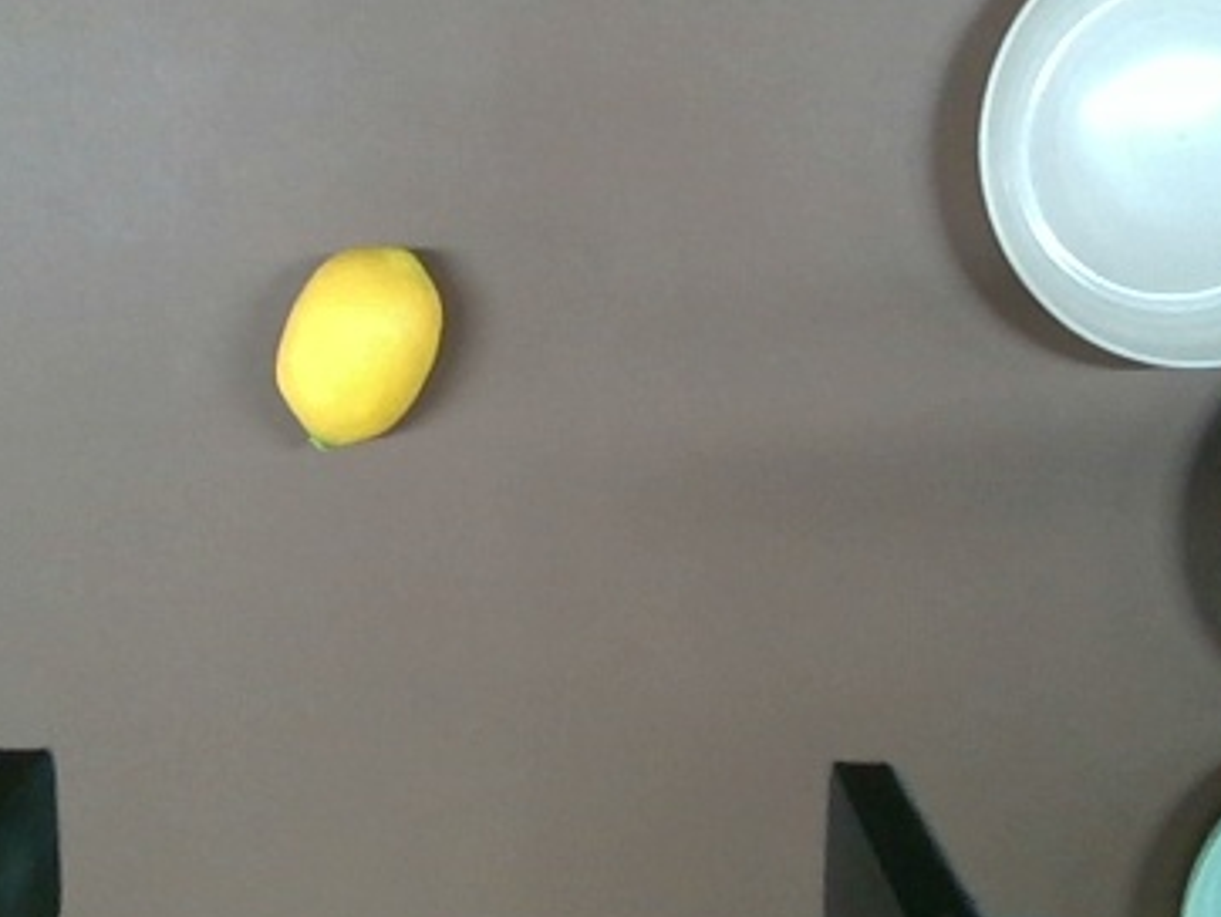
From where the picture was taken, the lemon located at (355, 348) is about 52.9 cm away.
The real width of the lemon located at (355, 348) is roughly 6.8 cm.
